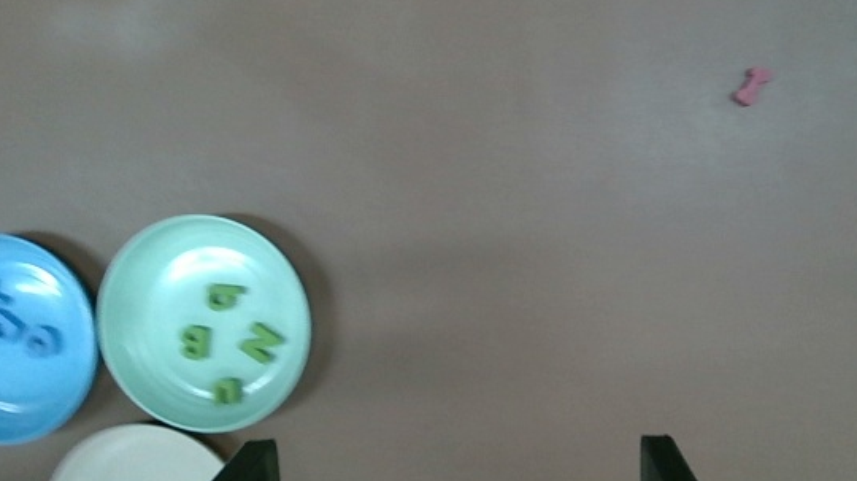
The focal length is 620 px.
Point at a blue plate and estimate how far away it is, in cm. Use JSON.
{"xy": [42, 313], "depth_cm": 58.5}
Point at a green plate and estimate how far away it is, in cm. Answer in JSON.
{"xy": [203, 316], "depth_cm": 57.1}
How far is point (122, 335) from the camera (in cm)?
56.5
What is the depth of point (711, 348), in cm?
54.0
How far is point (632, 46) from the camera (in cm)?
53.3
